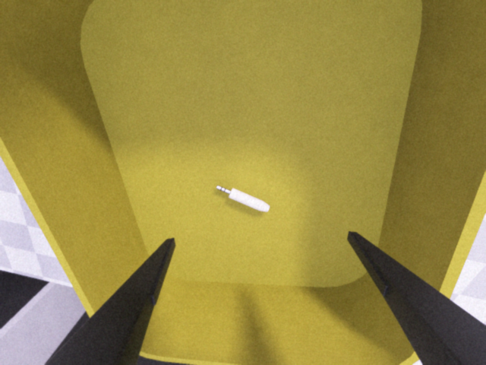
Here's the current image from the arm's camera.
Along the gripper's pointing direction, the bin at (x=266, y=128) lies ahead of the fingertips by 96 millimetres.
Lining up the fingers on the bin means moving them 11 millimetres right and 35 millimetres up.
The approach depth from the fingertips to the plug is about 90 millimetres.
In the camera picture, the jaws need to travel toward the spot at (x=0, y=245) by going down.
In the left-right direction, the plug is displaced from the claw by 5 millimetres left.
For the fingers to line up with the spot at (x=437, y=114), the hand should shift 105 millimetres right.
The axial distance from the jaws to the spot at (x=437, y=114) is 41 millimetres.
